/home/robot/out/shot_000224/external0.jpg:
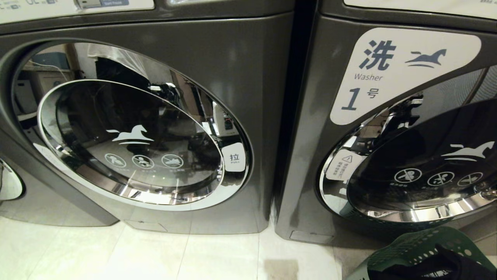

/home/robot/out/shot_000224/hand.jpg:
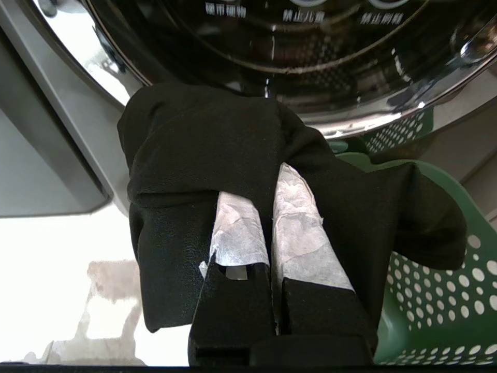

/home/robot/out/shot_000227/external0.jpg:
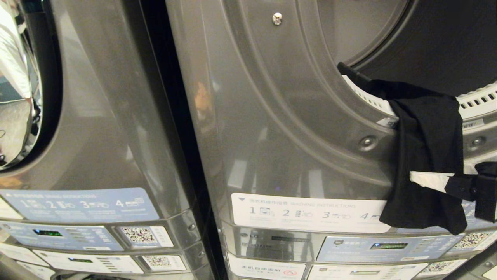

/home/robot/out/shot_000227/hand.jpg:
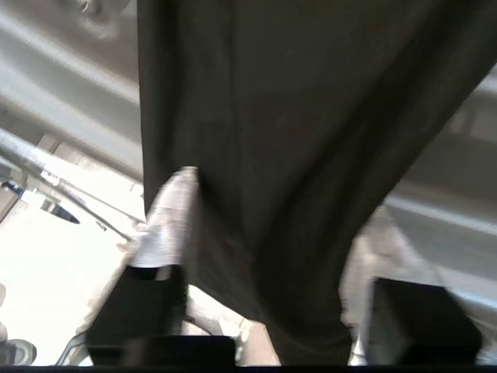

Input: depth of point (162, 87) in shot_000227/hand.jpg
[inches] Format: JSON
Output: {"estimate_in": 4.0}
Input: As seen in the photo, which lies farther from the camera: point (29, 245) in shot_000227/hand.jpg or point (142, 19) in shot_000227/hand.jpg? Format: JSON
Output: {"estimate": "point (29, 245) in shot_000227/hand.jpg"}
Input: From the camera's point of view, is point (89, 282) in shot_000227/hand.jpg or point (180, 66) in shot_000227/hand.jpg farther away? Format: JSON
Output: {"estimate": "point (89, 282) in shot_000227/hand.jpg"}
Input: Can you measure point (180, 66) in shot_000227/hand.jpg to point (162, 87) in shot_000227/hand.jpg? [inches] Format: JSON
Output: {"estimate_in": 0.4}
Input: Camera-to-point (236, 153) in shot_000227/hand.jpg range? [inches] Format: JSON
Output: {"estimate_in": 4.2}
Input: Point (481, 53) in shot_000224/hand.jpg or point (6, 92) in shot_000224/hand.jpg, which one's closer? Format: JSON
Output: {"estimate": "point (481, 53) in shot_000224/hand.jpg"}
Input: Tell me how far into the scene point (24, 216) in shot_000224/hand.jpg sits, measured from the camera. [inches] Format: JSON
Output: {"estimate_in": 29.9}
